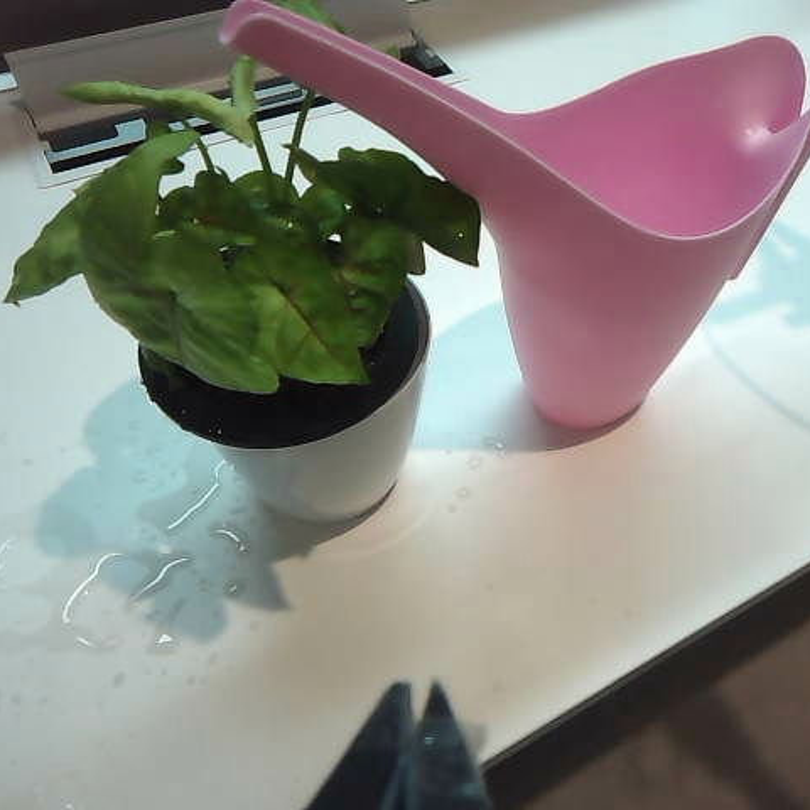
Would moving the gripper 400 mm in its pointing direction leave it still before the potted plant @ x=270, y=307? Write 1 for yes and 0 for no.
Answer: 0
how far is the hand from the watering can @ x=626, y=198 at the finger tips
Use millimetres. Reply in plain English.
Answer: The straight-line distance between the gripper tips and the watering can @ x=626, y=198 is 370 mm.
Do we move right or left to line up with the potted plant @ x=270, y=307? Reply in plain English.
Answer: Relative to the end effector, the potted plant @ x=270, y=307 falls on the left.
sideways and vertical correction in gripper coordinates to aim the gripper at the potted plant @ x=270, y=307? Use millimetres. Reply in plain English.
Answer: The sideways and vertical offset from the gripper's axis to the potted plant @ x=270, y=307 is 71 mm left and 21 mm down.
